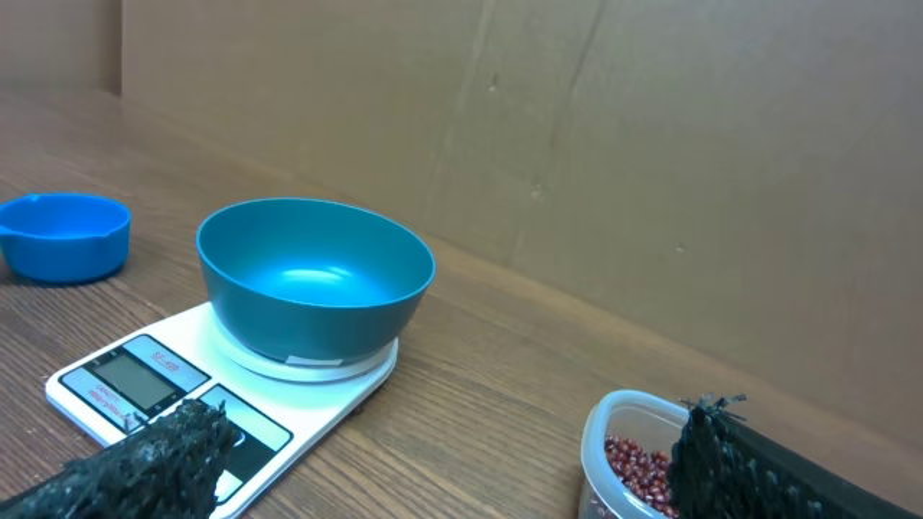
Input: Give the lateral move that would center the gripper on the bright-blue bowl seen at 319,271.
A: right: 124 mm
B: left: 124 mm
Output: B
Input: Looking at this photo, what's the depth of the bright-blue bowl seen at 319,271?
A: 830 mm
B: 413 mm
Output: B
Input: In 3D, how far are the fingertips from the white scale seen at 180,359?
A: 197 mm
B: 134 mm
C: 425 mm
D: 289 mm
Output: D
